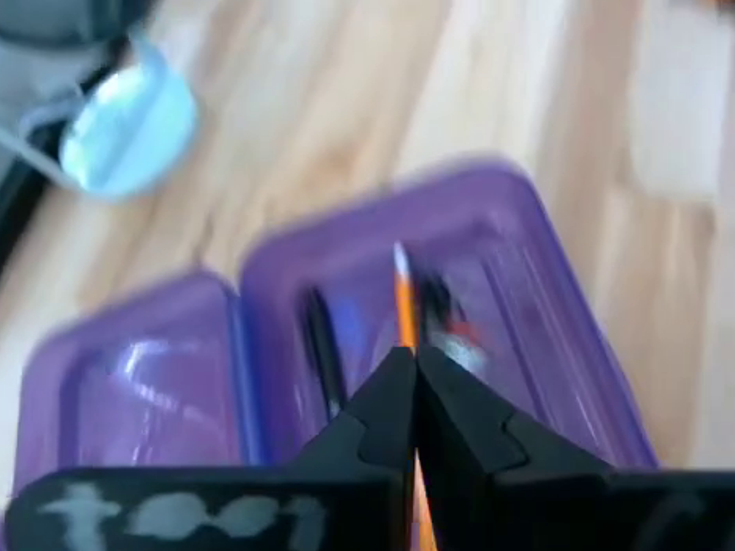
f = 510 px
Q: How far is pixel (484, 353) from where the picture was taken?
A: 22.7 centimeters from the camera.
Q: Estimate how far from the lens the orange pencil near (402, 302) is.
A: Close to 24.2 centimeters.
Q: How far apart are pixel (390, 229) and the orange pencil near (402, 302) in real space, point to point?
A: Best guess: 3.7 centimeters.
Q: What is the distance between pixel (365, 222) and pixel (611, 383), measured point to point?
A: About 12.6 centimeters, straight-line.
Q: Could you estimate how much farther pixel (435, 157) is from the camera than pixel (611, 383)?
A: Roughly 9.5 centimeters farther from the camera.
